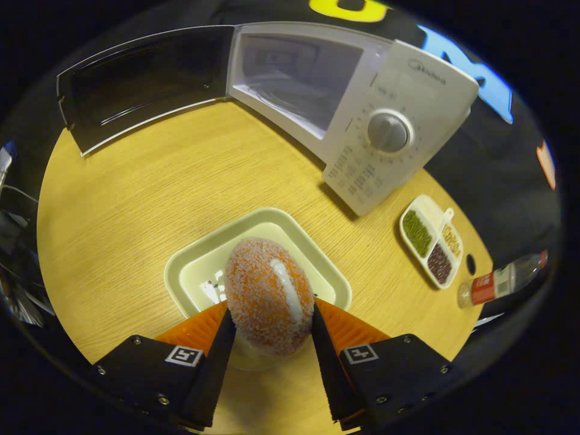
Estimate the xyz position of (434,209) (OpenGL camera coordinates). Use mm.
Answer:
(271, 17, -290)

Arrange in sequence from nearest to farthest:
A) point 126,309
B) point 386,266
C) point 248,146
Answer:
point 126,309
point 386,266
point 248,146

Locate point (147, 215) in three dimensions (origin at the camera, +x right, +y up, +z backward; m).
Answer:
(-0.163, 0.004, -0.179)

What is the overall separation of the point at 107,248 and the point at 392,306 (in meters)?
0.347

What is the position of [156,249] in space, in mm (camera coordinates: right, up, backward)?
(-137, -37, -164)

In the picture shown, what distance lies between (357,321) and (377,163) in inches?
6.02

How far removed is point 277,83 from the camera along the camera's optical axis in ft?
1.149

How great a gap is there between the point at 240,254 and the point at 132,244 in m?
0.144

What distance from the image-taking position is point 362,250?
0.222 metres

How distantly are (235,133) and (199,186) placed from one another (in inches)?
5.49

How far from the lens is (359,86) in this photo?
14.5 cm

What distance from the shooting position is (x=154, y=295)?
13.9cm

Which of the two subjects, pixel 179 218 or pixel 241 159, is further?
pixel 241 159

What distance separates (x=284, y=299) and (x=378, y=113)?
0.590 ft

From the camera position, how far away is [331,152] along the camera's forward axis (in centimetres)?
23.8

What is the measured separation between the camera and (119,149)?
218 mm

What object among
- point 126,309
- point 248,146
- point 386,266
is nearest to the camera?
point 126,309

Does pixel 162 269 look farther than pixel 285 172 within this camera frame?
No

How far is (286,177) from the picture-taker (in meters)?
0.255

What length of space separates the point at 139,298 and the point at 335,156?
26.8 cm

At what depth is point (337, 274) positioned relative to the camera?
18.2 cm

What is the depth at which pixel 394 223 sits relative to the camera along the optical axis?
10.24 inches
